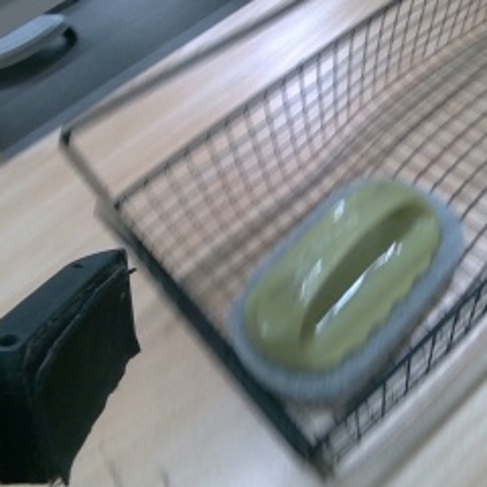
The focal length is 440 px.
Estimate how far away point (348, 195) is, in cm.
23.1
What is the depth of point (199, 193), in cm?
30.4
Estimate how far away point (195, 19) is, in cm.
152.6
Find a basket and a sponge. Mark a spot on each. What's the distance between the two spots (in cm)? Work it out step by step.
Basket: at (481, 100), depth ≈ 29.7 cm
Sponge: at (345, 287), depth ≈ 20.8 cm
Gap across the image ≈ 16.0 cm
Depth gap = 29.7 − 20.8 = 8.9 cm
Distance = √(gap across the image² + depth gap²) = √(16.0² + 8.9²) = 18.3 cm
